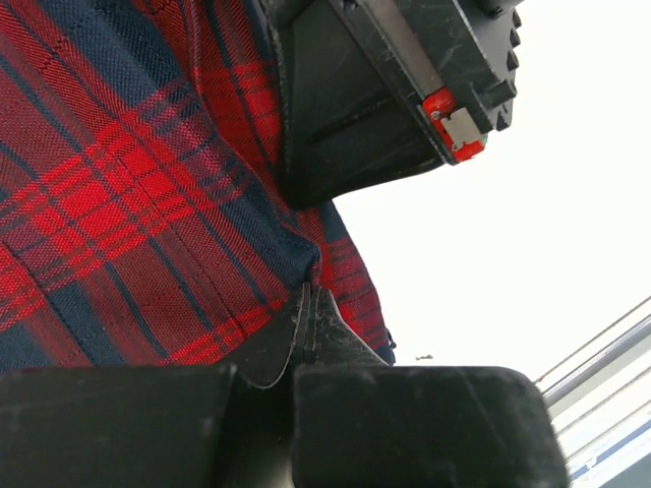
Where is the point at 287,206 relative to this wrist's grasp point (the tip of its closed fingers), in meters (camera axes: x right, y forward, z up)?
(-0.011, 0.016, 0.034)

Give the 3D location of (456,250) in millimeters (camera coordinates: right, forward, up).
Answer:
(67, 208, 0)

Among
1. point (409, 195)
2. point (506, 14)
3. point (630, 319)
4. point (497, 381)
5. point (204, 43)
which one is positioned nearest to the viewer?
point (497, 381)

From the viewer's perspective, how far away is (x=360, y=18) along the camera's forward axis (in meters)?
0.10

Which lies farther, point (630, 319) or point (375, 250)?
point (630, 319)

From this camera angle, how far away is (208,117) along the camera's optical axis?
0.14m

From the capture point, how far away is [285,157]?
6.06 inches

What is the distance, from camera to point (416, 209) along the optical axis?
0.20 metres

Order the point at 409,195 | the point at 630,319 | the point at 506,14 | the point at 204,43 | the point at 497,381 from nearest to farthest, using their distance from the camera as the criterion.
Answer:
the point at 497,381, the point at 506,14, the point at 204,43, the point at 409,195, the point at 630,319

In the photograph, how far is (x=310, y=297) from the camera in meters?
0.13

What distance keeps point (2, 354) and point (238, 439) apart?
0.502 ft

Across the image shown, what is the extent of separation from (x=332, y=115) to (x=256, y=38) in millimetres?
42

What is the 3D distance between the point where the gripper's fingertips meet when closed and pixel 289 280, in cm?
1.3

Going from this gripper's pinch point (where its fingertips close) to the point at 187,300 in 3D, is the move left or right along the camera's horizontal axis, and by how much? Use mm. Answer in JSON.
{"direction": "left", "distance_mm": 50}

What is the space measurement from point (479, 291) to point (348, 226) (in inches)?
3.38

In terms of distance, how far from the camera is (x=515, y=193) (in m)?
0.20

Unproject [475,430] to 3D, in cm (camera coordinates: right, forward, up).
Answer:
(1.1, 3.0, -1.4)

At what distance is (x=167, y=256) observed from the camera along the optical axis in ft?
0.50

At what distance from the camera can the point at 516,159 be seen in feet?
0.64

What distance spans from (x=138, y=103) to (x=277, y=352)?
10.5cm

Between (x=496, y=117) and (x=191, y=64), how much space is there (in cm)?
10.5

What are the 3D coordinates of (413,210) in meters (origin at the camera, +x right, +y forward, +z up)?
(0.042, 0.196, 0.019)

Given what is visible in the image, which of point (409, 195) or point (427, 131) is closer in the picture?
point (427, 131)

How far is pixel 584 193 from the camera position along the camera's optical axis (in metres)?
0.21

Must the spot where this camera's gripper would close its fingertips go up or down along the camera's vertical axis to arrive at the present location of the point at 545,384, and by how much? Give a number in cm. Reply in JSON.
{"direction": "down", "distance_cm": 7.1}

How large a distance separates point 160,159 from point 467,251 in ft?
0.50

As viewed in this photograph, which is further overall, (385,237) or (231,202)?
(385,237)
